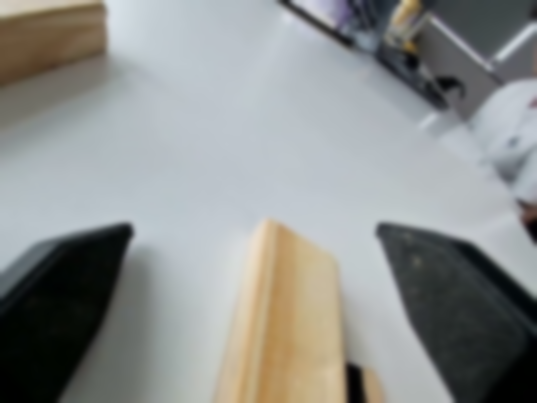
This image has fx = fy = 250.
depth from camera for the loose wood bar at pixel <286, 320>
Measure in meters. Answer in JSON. {"result_m": 0.086}
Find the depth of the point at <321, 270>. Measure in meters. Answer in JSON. {"result_m": 0.108}
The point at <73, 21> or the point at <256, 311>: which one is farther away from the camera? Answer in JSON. {"result": "point at <73, 21>"}
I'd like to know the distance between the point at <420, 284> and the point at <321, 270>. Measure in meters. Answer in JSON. {"result_m": 0.040}
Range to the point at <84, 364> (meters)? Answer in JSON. {"result_m": 0.074}
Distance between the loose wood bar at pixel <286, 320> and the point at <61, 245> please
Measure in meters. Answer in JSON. {"result_m": 0.069}
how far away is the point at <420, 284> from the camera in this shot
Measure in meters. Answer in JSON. {"result_m": 0.074}
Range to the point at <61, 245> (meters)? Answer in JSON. {"result_m": 0.065}
